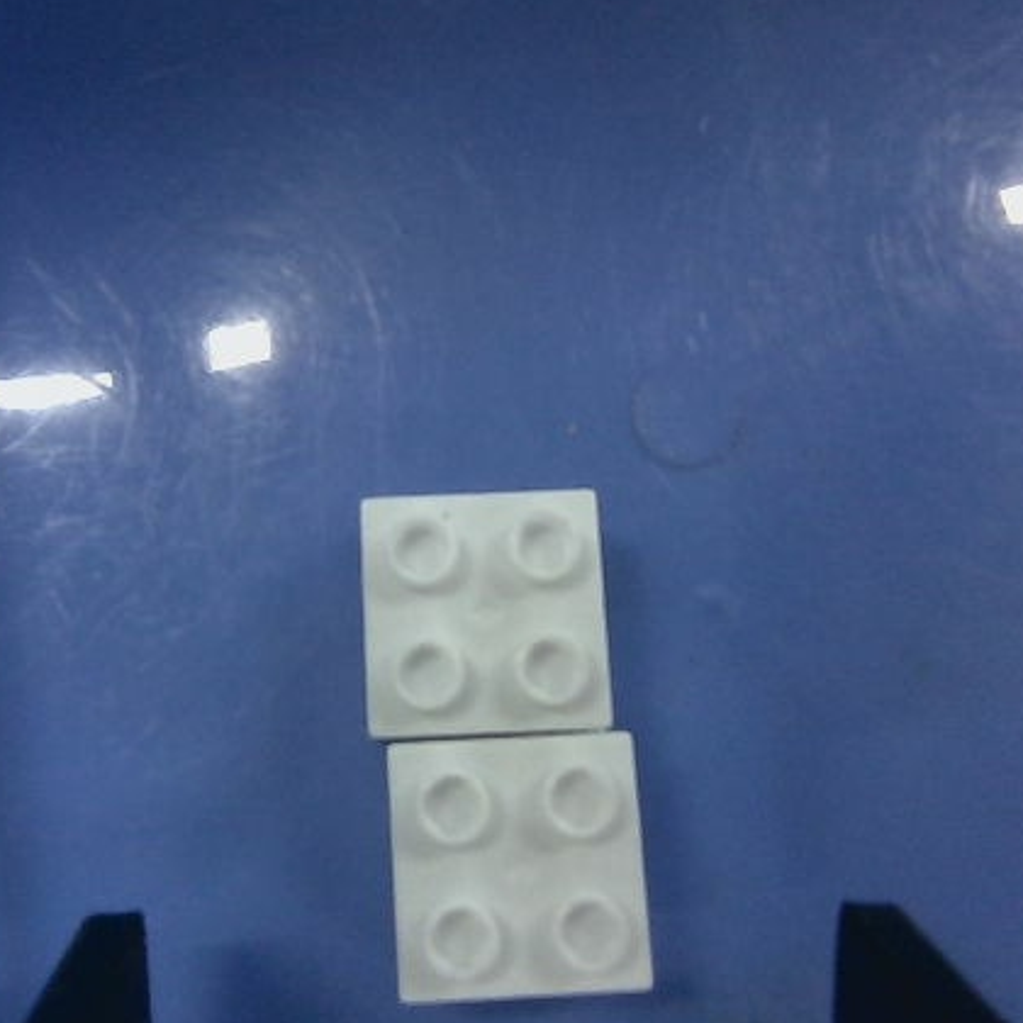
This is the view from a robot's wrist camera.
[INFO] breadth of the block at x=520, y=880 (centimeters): 3.1
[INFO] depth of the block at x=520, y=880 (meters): 0.140
